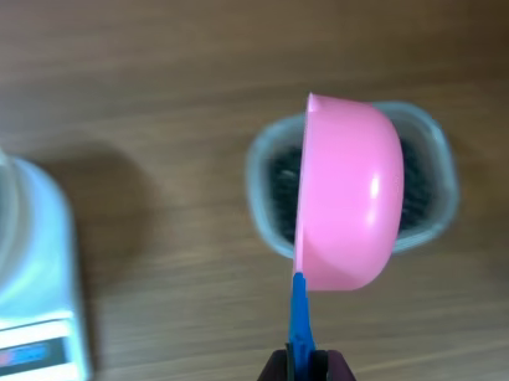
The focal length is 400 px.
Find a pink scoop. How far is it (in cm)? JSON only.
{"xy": [353, 161], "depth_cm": 12.7}
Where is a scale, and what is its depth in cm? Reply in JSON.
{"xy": [3, 355], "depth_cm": 33.4}
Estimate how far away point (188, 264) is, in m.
0.37
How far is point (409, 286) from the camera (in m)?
0.38
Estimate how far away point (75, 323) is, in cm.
34.2
